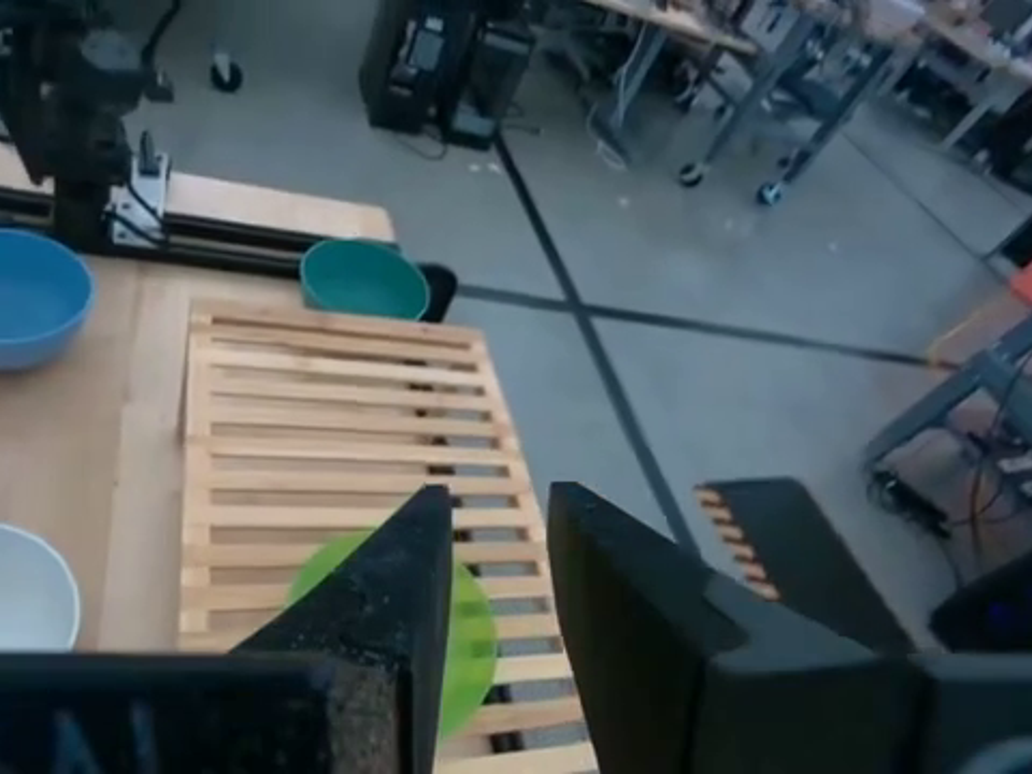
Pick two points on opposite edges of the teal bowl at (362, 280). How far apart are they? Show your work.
True size: about 14.8 cm
Edges: (303, 271), (427, 285)
Apparent size = sqrt((427 - 303)^2 + (285 - 271)^2) = 125 px
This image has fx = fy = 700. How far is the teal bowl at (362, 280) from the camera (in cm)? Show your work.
Distance = focal length * true size / apparent size = 700 * 14.8 / 125 = 82.9 cm
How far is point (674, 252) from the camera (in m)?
3.114
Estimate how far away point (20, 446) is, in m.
0.594
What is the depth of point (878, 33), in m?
3.150
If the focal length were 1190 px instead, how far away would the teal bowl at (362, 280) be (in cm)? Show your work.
Distance = focal length * true size / apparent size = 1190 * 14.8 / 125 = 140.9 cm
